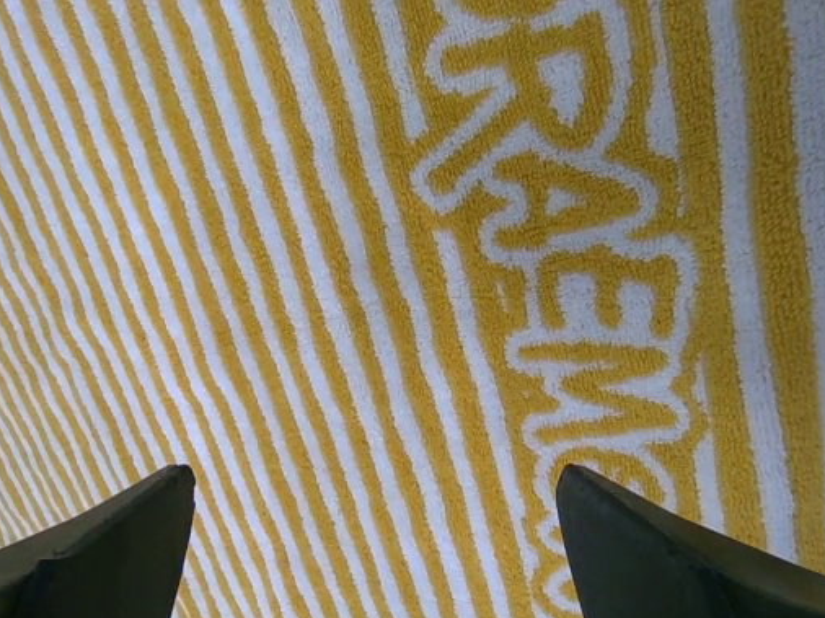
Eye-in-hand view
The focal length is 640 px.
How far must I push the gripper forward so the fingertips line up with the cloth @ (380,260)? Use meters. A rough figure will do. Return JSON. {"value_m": 0.08}
